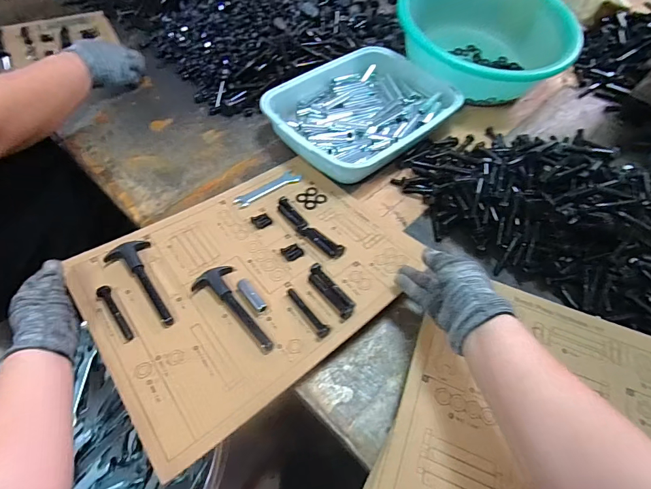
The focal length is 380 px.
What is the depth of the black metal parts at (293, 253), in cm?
50.0
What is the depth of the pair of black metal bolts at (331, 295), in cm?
45.2
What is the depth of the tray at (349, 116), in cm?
67.7
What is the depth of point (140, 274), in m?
0.453
